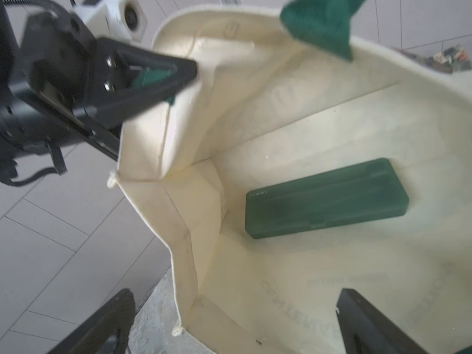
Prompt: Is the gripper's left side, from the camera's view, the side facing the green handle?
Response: yes

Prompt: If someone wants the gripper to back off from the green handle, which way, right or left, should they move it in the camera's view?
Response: right

